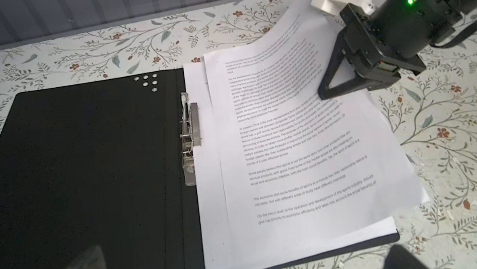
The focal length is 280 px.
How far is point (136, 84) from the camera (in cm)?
46.1
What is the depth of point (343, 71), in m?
0.336
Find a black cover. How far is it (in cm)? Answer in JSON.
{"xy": [81, 184], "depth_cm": 35.7}
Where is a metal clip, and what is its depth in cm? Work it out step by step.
Position in the image: (191, 132)
Edge pixels: (187, 94), (193, 185)
Size in the image = √((193 − 187)² + (185 − 94)²) = 91 px
Real size ≈ 13.3 cm
Distance = focal length × real size ÷ size in the image = 280 × 13.3 ÷ 91 = 40.9 cm
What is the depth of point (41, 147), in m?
0.393
